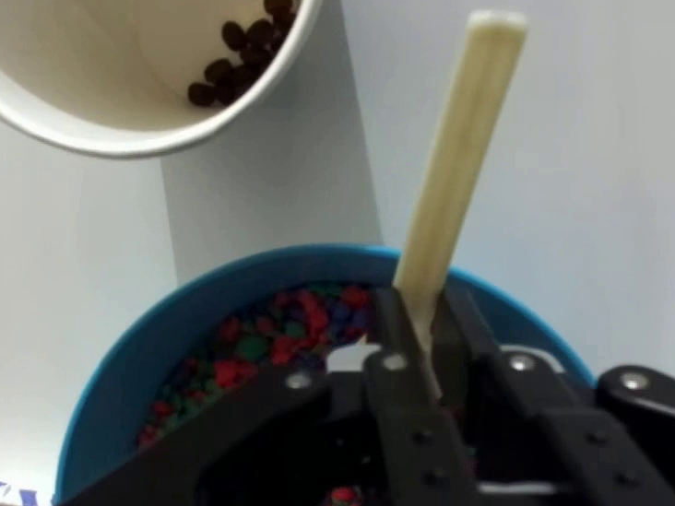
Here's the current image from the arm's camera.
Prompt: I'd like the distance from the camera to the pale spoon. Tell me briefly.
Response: Roughly 14.6 cm.

